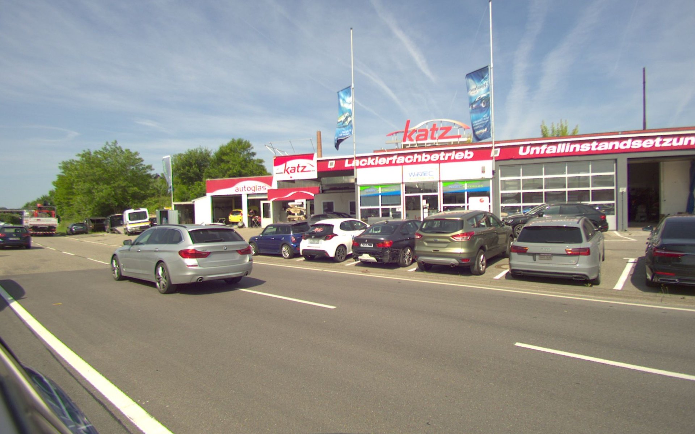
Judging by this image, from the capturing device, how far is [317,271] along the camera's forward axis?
11.1 meters

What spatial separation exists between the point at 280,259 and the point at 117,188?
56.4 meters

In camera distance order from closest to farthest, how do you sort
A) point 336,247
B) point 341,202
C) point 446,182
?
1. point 336,247
2. point 446,182
3. point 341,202

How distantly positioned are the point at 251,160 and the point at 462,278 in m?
42.6

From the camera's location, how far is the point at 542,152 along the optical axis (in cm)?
1835

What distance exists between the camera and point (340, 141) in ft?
73.3

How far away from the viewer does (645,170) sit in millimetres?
28878

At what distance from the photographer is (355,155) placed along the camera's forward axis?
2122cm

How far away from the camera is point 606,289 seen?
7.04m

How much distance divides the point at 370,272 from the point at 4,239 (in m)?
22.3

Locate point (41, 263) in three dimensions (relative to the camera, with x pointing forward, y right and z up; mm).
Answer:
(14185, -11806, -1819)

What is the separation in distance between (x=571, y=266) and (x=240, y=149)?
42800 millimetres

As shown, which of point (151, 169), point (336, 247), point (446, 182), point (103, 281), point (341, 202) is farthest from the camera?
point (151, 169)

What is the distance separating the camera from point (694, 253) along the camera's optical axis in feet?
21.0

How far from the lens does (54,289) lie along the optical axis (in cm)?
824

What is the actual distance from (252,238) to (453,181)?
15270 mm

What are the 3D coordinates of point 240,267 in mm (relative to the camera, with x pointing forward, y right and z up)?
(6704, -1886, -930)

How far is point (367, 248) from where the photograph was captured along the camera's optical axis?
11.3 m

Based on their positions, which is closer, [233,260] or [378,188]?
[233,260]

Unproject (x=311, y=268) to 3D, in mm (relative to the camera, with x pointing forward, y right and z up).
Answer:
(11922, -1016, -1680)

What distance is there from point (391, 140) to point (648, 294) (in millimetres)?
21164

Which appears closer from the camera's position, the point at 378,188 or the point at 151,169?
the point at 378,188
